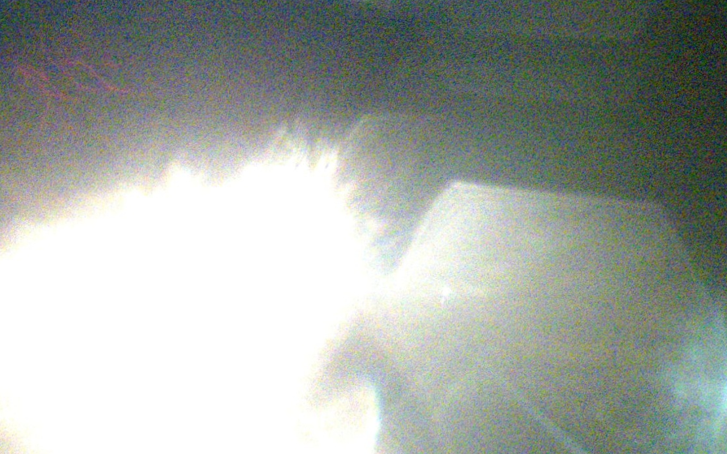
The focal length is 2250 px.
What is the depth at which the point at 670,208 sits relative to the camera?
163 ft

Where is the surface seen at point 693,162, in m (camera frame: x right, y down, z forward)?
(6.59, -1.28, 44.64)

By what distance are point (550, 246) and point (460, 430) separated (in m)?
50.2

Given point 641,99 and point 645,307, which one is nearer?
point 645,307

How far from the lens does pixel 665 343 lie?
33483 mm

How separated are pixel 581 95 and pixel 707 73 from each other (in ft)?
63.3

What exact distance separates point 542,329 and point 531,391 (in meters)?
20.1

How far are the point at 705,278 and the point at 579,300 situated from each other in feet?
41.7

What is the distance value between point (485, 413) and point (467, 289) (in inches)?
1612

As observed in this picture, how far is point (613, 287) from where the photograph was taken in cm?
4994

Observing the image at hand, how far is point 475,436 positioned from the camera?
18.6 metres

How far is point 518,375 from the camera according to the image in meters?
28.0

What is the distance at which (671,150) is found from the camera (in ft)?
160

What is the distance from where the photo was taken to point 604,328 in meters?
42.3

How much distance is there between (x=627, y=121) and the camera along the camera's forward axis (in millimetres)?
49978

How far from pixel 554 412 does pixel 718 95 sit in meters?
19.4

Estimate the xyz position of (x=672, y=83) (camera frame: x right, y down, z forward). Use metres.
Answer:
(6.15, -2.83, 44.63)

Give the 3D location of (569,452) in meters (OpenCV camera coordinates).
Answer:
(1.62, 1.77, 17.65)

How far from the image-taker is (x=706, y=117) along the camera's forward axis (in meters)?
42.0
